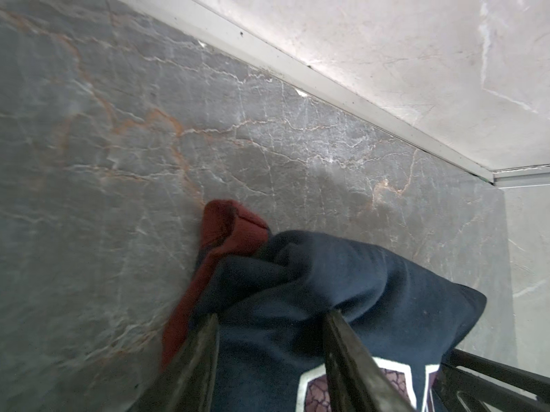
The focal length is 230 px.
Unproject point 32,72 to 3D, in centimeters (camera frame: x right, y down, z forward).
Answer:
(-8.2, -4.2, 7.5)

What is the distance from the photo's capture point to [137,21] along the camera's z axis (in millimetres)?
94

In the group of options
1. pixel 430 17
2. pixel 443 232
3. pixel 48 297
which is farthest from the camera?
pixel 443 232

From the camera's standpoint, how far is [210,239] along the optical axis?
0.102 meters

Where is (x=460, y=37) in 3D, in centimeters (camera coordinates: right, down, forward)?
(12.8, -11.0, 15.9)

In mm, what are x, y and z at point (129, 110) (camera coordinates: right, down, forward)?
(-59, -36, 91)

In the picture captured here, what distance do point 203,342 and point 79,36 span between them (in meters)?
0.112

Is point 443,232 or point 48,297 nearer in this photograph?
point 48,297

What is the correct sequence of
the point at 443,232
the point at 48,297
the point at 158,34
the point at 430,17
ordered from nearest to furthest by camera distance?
the point at 48,297, the point at 158,34, the point at 430,17, the point at 443,232

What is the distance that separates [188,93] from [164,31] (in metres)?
0.026

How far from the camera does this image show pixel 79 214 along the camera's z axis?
0.080 metres

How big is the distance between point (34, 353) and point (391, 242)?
0.731 ft

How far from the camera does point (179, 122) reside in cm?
10.2

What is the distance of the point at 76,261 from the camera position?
7.9cm

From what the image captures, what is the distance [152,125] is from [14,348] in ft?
0.269

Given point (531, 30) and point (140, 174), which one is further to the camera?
point (531, 30)

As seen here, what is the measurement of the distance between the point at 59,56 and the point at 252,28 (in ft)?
0.312

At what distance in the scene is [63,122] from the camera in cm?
7.9

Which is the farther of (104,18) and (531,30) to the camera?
(531,30)

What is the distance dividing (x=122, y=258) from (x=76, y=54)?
0.238ft

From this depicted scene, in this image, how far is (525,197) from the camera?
1.624 ft

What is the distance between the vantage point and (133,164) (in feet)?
0.298

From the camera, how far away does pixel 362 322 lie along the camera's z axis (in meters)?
0.109
